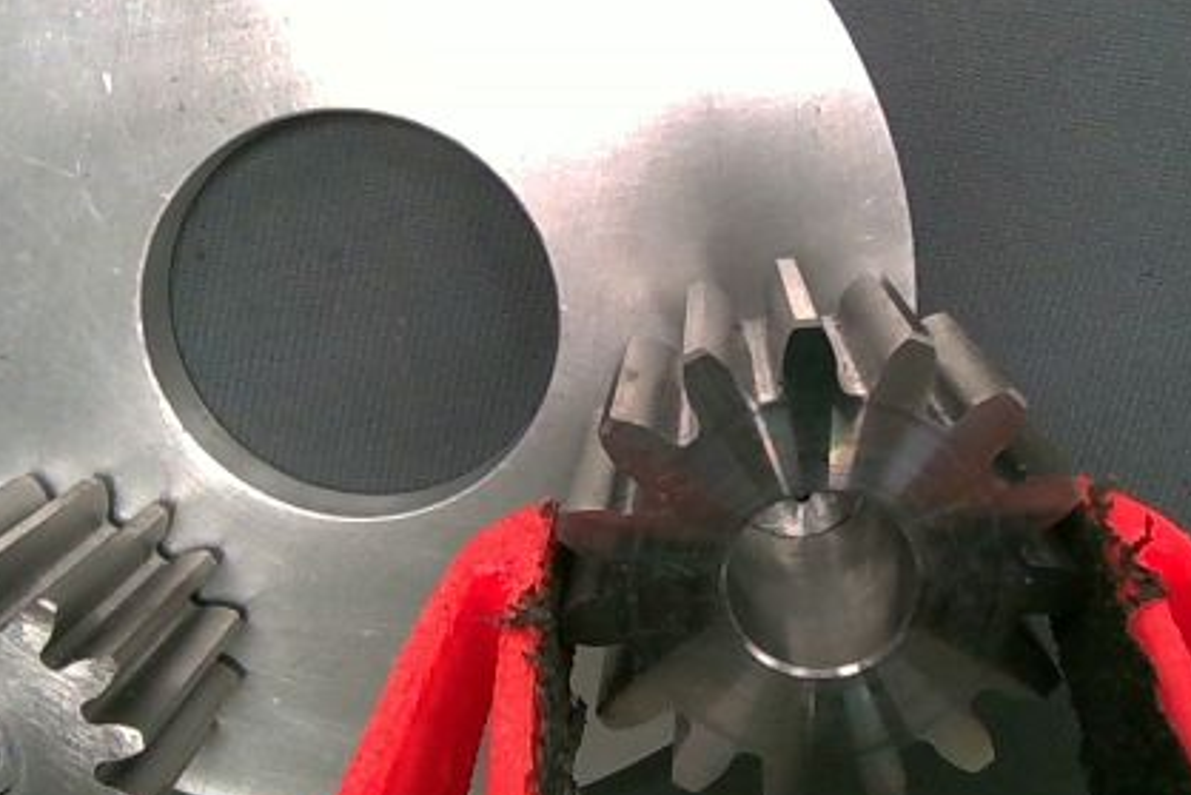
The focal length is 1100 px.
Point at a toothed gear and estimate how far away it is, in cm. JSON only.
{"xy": [816, 551], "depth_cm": 8.9}
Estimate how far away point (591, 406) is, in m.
0.139
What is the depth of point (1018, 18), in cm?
13.6
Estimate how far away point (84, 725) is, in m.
0.114
